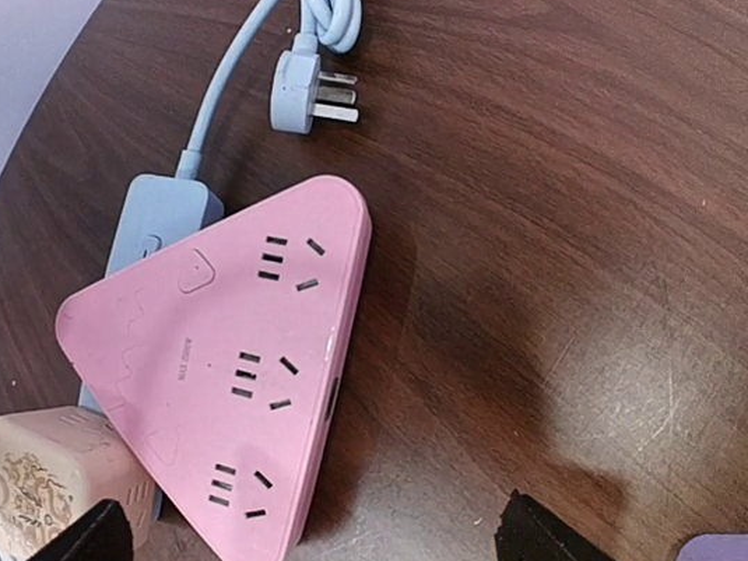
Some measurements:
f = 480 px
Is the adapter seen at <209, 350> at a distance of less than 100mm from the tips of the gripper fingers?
yes
